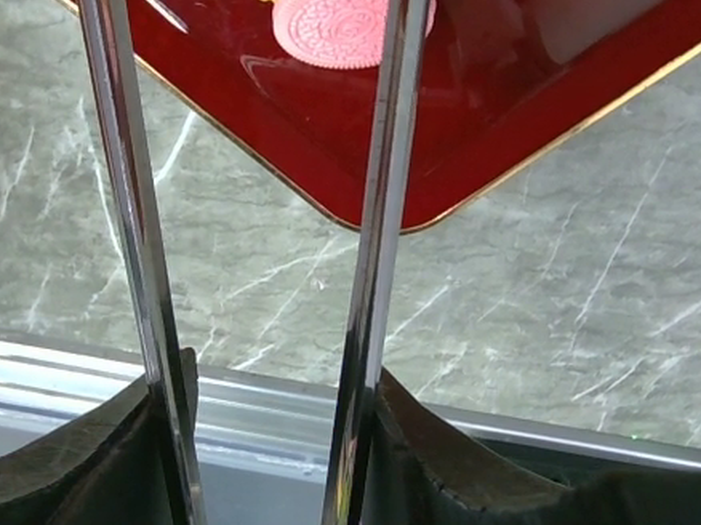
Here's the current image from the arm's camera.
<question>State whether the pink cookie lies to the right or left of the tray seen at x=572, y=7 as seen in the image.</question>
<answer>Left.</answer>
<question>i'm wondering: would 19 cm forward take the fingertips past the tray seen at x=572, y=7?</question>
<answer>Yes.</answer>
